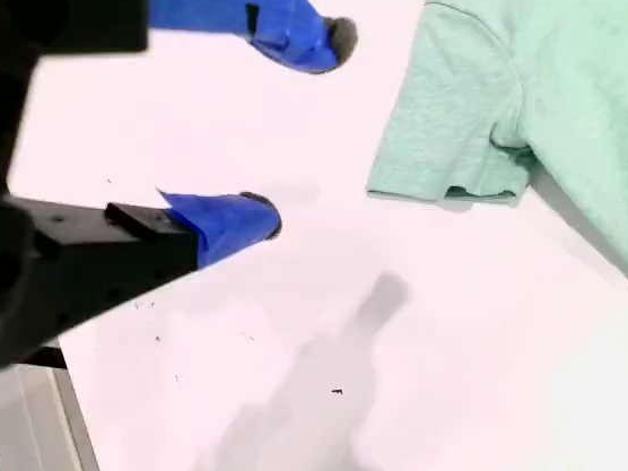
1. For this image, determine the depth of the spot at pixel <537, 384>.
approximately 6.4 inches
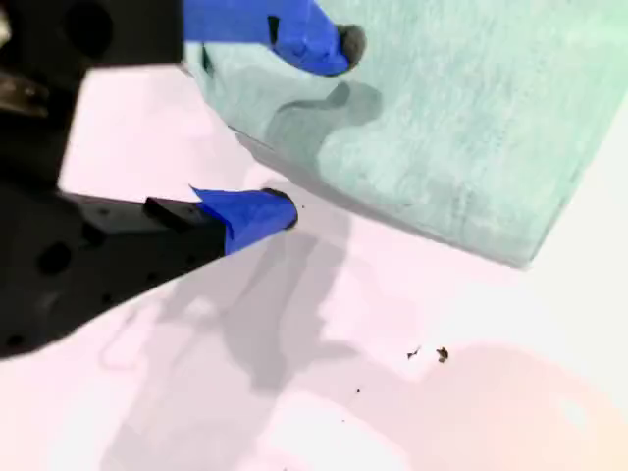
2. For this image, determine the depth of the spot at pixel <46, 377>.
approximately 7.1 inches
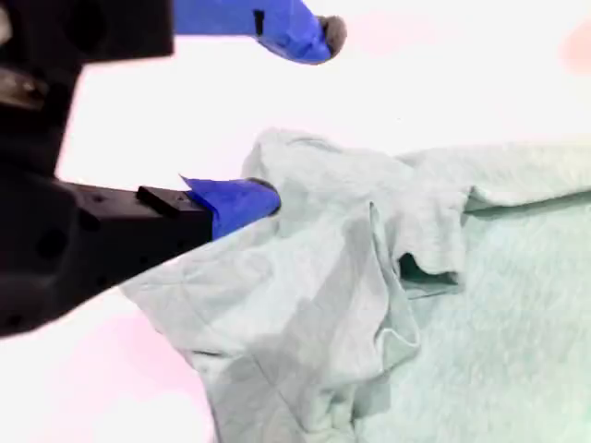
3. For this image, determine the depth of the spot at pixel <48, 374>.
approximately 9.9 inches
